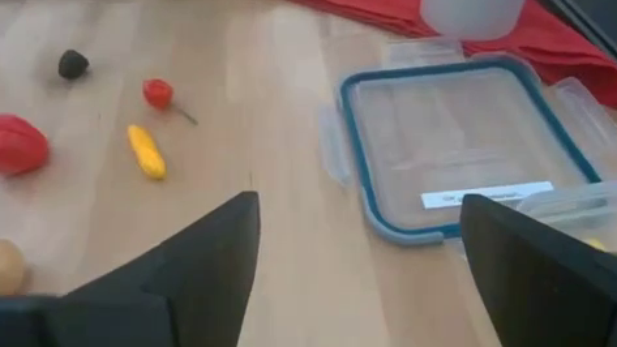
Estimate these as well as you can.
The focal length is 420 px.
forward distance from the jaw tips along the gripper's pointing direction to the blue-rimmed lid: 22.4 centimetres
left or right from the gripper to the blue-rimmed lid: right
